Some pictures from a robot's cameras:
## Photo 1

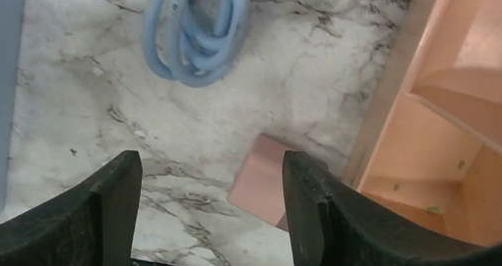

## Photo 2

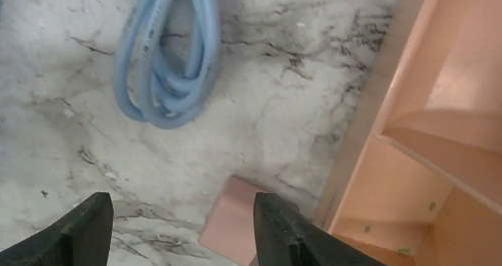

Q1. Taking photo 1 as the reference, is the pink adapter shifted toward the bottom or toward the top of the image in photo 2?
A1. toward the bottom

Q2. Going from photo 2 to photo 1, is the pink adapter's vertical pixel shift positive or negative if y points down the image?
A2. negative

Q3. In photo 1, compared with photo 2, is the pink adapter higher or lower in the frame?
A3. higher

